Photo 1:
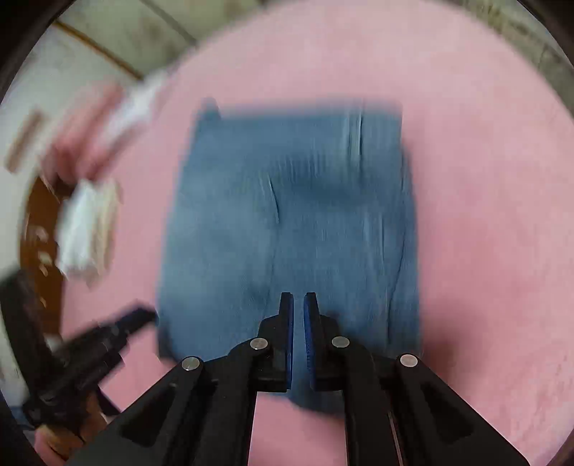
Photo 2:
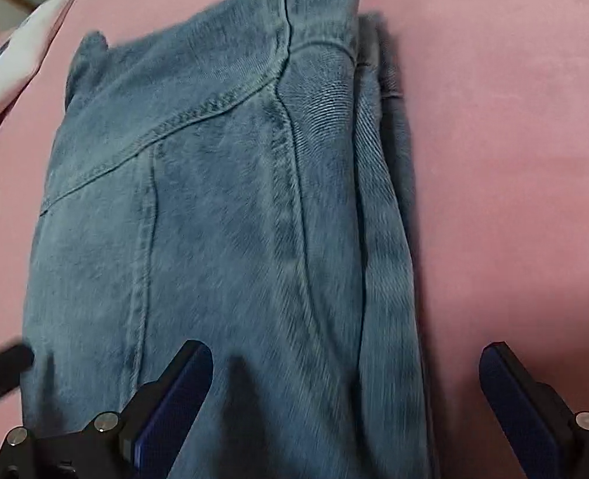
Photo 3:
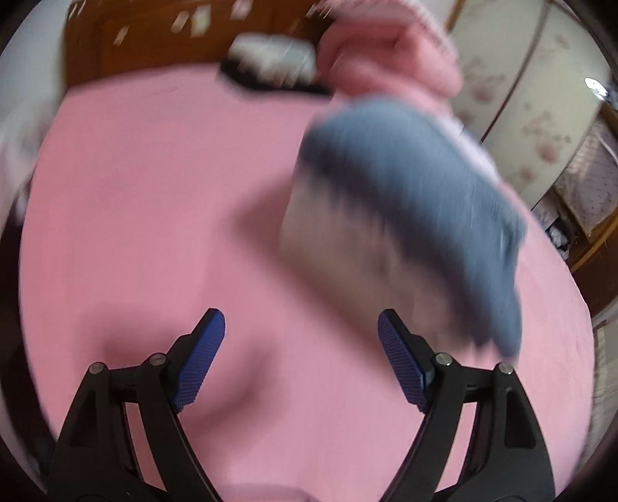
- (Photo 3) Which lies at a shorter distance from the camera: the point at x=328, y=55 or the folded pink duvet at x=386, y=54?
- I'd say the folded pink duvet at x=386, y=54.
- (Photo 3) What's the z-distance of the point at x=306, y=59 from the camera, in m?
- 0.719 meters or so.
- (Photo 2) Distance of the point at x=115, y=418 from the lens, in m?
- Looks like 0.072 meters.
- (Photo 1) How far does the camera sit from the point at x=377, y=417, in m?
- It's roughly 0.042 meters from the lens.
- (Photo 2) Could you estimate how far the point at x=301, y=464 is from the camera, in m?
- Around 0.108 meters.
